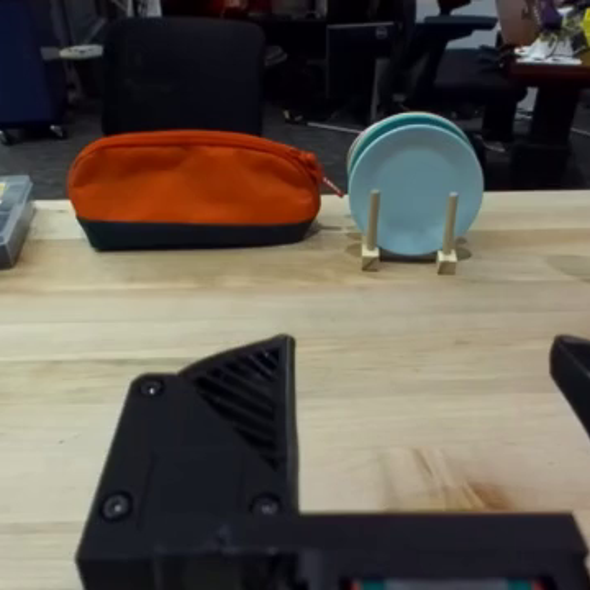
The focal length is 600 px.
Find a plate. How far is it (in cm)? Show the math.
Position in the image: (420, 164)
Opposite edges: (351, 190), (482, 190)
Span in pixels = 482 − 351 = 131 px
True span ≈ 11.2 cm
Distance = focal length × true span / span in pixels = 600 × 11.2 / 131 = 51.3 cm
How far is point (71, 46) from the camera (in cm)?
305.3
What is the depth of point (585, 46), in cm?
167.9
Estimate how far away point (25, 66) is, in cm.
268.6
